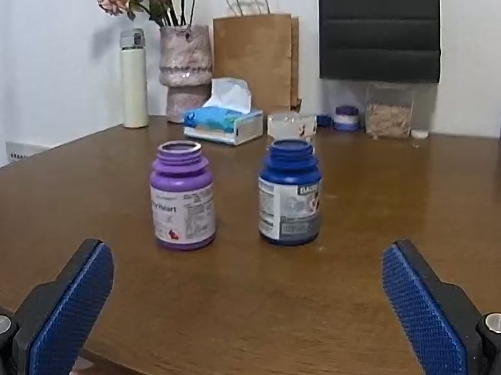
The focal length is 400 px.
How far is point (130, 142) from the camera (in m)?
0.80
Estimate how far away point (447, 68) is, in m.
0.82
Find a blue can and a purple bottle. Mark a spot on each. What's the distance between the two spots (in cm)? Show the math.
Blue can: pixel (287, 180), depth ≈ 37.5 cm
Purple bottle: pixel (180, 172), depth ≈ 36.1 cm
Difference across the image ≈ 10.0 cm
Depth difference = 37.5 − 36.1 = 1.4 cm
Distance = √(difference across the image² + depth difference²) = √(10.0² + 1.4²) = 10.1 cm
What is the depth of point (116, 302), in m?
0.29
